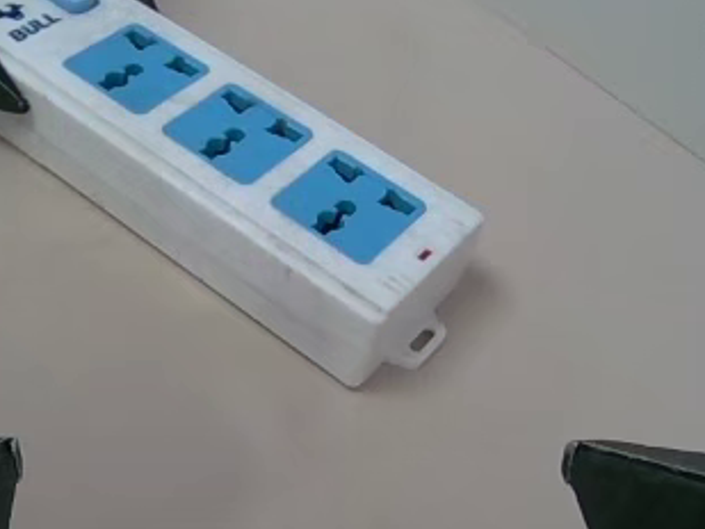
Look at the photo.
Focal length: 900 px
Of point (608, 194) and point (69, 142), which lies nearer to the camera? Depth-wise, of point (608, 194) and point (69, 142), the nearer is point (69, 142).
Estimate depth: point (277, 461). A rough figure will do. From the lens, point (277, 461) is about 235mm away.
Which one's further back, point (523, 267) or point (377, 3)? Looking at point (523, 267) and point (377, 3), the one further back is point (377, 3).
